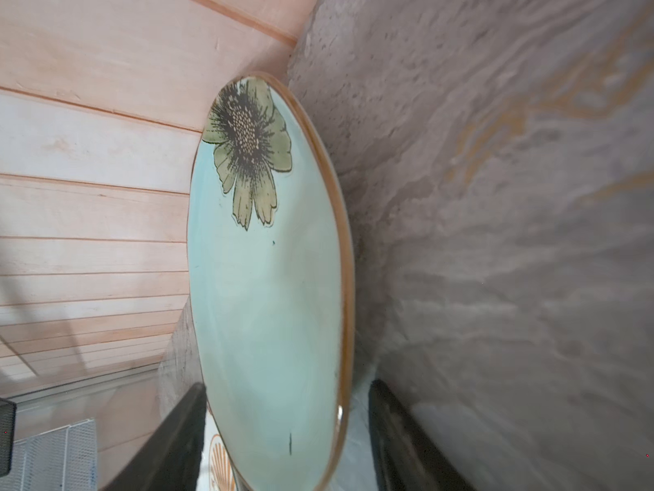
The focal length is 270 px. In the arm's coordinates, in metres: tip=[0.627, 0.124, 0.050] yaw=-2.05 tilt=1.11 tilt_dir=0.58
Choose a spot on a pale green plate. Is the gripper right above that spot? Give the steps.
Pale green plate: at (271, 271)
Spot straight below the gripper: (348, 375)
Gap right in the image ≈ -0.046 m
Gap up in the image ≈ 0.035 m
Image right, in the arm's axes = (cos(yaw), sin(yaw)) = (cos(-2.05), sin(-2.05)) = (-0.461, -0.887)
Image up, in the arm's axes = (-sin(yaw), cos(yaw)) = (0.887, -0.461)
Move = gap right * image right + gap up * image up = -0.046 * (-0.461, -0.887) + 0.035 * (0.887, -0.461) = (0.052, 0.025) m
New position = tip + move = (0.627, 0.124) + (0.052, 0.025) = (0.679, 0.149) m
Distance to move = sqrt(0.052^2 + 0.025^2) = 0.058 m
Lined up (within 0.02 m)? 0.058 >= 0.02, so no
